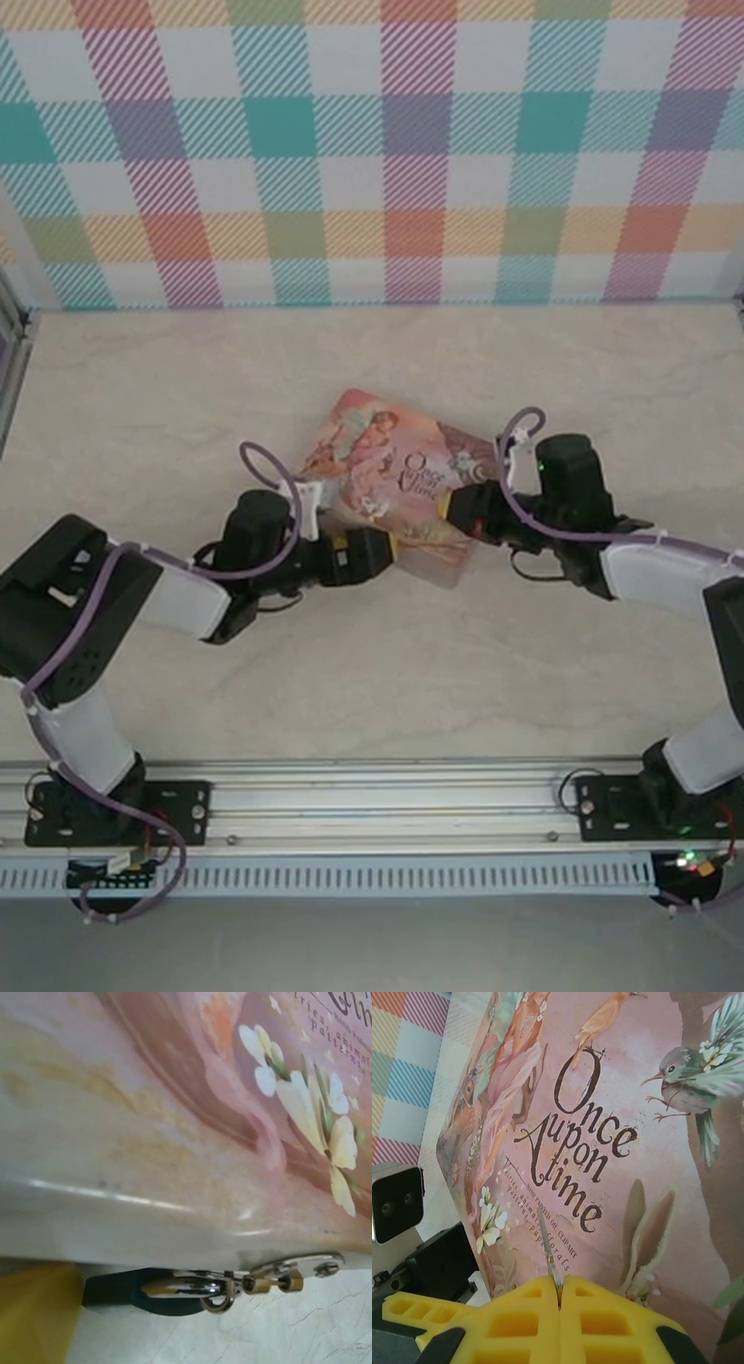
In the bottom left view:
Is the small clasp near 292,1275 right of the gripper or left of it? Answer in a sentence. To reach the small clasp near 292,1275, the hand has to go right.
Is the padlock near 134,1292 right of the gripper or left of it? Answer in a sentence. To reach the padlock near 134,1292, the hand has to go left.
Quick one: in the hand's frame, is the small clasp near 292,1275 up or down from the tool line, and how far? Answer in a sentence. In tool coordinates, the vertical delta from the gripper's pointing axis to the small clasp near 292,1275 is 1.9cm up.
